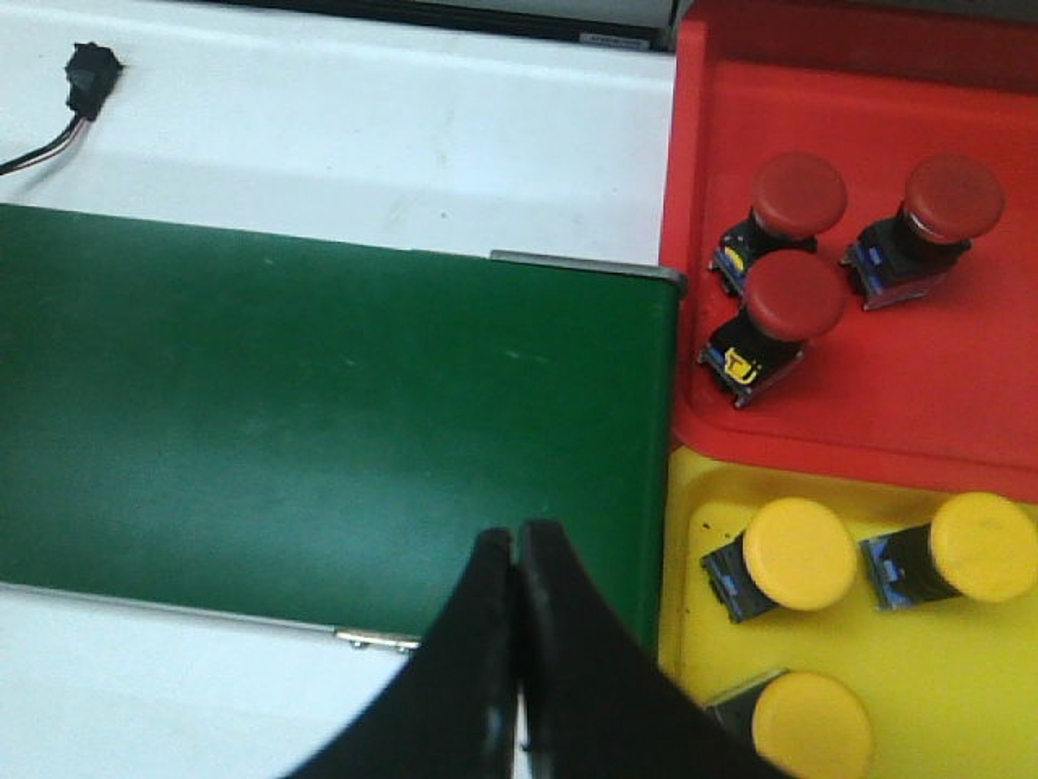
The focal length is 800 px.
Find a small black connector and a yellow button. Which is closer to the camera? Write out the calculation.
Small black connector: at (91, 72), depth: about 42.8 cm
Yellow button: at (982, 534), depth: about 27.4 cm
Comparison: 27.4 < 42.8
Closer to the camera: yellow button
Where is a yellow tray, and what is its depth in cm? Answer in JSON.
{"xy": [943, 674], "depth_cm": 32.8}
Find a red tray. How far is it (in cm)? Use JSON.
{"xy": [917, 396], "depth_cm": 36.8}
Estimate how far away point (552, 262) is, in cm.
32.1
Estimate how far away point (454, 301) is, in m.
0.32
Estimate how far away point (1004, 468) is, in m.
0.33
